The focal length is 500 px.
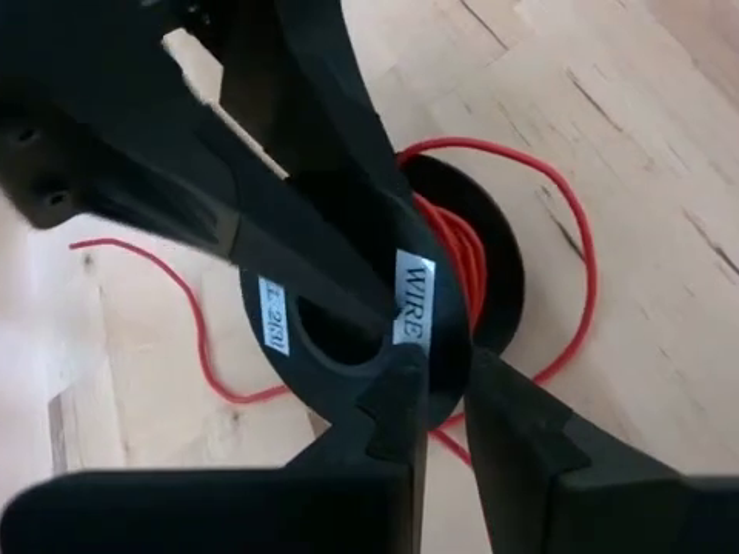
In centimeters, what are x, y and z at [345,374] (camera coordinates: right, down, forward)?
(-0.6, 2.4, 12.3)

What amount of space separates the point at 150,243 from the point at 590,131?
0.20 m

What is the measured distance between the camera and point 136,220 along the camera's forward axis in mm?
119

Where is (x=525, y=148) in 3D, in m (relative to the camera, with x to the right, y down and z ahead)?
(0.050, -0.041, 0.157)

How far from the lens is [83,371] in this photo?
236 millimetres

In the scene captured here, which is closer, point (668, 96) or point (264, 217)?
point (264, 217)

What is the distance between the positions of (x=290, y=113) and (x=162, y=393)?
0.14 meters

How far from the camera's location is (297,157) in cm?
12.4

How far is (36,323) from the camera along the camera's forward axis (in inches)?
10.51

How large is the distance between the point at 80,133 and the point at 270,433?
0.12m

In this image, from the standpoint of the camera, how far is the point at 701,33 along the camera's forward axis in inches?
5.49

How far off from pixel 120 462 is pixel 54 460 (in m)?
0.04

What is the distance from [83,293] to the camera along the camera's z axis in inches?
10.00

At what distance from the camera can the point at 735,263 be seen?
119mm

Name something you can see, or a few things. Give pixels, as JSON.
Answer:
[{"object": "red cord", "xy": [456, 251]}]

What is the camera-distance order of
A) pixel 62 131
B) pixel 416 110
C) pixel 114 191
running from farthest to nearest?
pixel 416 110 > pixel 114 191 > pixel 62 131

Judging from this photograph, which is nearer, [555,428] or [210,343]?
[555,428]

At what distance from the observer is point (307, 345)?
0.421ft
